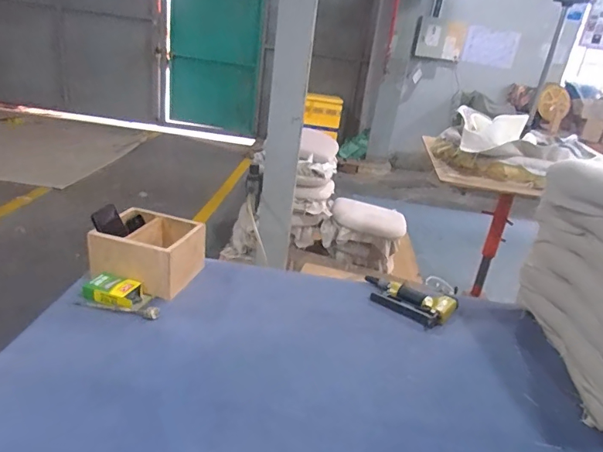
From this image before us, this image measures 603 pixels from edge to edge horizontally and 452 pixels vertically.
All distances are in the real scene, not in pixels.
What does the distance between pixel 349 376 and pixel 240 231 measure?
1825mm

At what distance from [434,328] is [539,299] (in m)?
0.28

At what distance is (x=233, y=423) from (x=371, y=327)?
1.386ft

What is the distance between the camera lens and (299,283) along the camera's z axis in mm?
1202

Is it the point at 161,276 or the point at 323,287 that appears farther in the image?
the point at 323,287

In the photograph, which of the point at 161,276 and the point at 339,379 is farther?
the point at 161,276

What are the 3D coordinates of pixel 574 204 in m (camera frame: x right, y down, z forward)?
(0.573, -0.045, 0.932)

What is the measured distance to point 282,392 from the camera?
2.796 feet

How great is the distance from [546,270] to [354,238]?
4.659 ft

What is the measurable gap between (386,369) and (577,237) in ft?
1.65

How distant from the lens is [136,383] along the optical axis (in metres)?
0.80

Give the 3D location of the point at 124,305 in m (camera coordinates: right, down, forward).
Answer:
(-0.401, 0.179, 1.000)

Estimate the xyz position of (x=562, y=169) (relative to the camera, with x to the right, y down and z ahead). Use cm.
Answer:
(56.7, -12.4, 96.3)

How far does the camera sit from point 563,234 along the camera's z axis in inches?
39.59

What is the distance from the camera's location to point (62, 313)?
96.8cm

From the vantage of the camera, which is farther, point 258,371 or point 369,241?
point 369,241

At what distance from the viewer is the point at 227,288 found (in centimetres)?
115.3

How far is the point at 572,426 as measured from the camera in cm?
84.0

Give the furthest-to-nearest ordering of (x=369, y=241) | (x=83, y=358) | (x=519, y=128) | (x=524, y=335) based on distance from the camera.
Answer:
(x=369, y=241), (x=519, y=128), (x=524, y=335), (x=83, y=358)

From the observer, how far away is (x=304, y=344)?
986mm

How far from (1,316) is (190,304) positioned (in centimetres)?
158.8

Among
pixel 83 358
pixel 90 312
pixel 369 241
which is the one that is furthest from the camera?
pixel 369 241

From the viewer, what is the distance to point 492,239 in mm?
1817
